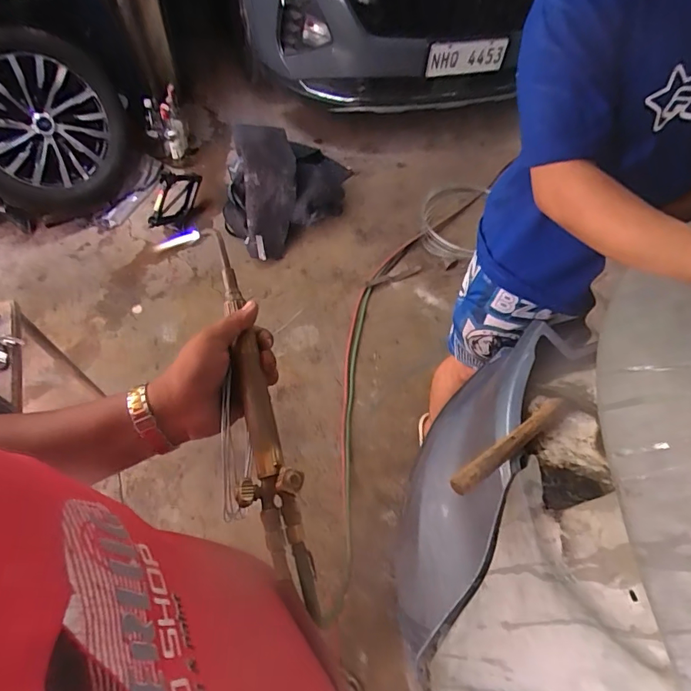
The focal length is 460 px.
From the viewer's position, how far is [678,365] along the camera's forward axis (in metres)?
0.426

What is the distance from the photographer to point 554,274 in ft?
2.862

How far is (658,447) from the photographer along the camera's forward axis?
408 millimetres

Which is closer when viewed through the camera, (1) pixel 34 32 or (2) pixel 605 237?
(2) pixel 605 237

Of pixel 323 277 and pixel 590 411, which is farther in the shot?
pixel 323 277

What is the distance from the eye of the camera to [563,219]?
651mm

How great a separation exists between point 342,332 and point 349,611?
2.962ft

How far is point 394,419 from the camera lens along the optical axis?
159.4cm

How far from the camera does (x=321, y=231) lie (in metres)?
1.906

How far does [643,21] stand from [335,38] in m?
1.440

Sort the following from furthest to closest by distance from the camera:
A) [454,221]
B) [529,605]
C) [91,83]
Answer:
[454,221]
[91,83]
[529,605]

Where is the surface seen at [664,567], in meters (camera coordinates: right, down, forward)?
(0.265, 0.184, 0.381)

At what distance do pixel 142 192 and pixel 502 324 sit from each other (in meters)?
1.604

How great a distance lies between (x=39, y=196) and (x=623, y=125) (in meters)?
1.852

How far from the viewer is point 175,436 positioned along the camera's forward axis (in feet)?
1.447

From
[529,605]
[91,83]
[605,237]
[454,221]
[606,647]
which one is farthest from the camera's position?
[454,221]

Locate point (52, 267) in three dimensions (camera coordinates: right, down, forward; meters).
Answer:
(-1.098, -0.293, 1.721)

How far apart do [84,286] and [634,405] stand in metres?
1.803

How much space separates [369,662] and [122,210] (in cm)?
186.7

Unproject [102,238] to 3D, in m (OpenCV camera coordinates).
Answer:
(-0.961, -0.422, 1.819)

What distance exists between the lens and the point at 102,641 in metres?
0.229

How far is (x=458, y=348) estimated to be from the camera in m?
1.151

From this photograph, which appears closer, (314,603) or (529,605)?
(314,603)
